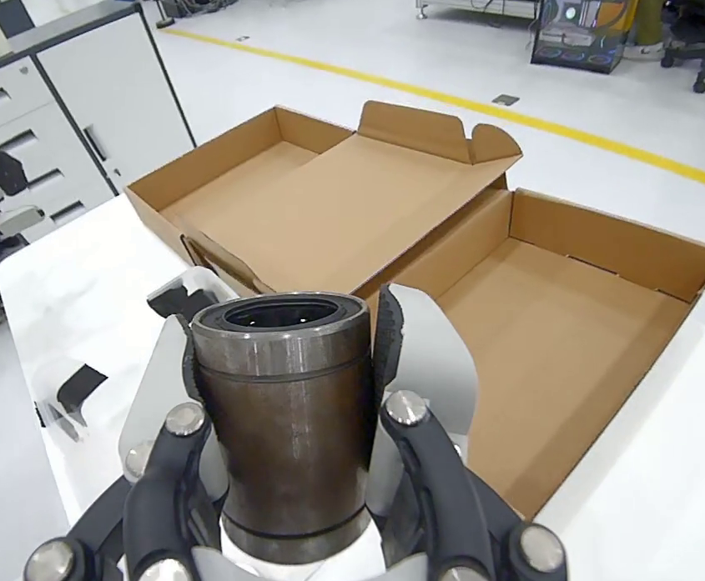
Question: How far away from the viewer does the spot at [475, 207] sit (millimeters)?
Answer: About 471 millimeters.

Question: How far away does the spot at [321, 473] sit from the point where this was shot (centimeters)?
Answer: Depth: 9.9 centimeters.

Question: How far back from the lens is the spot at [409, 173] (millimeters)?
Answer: The depth is 513 millimeters.

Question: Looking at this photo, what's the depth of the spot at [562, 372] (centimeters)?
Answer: About 38.6 centimeters from the camera.

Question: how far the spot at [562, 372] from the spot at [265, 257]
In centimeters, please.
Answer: Roughly 33.0 centimeters.

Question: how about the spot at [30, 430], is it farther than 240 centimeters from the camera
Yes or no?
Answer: no

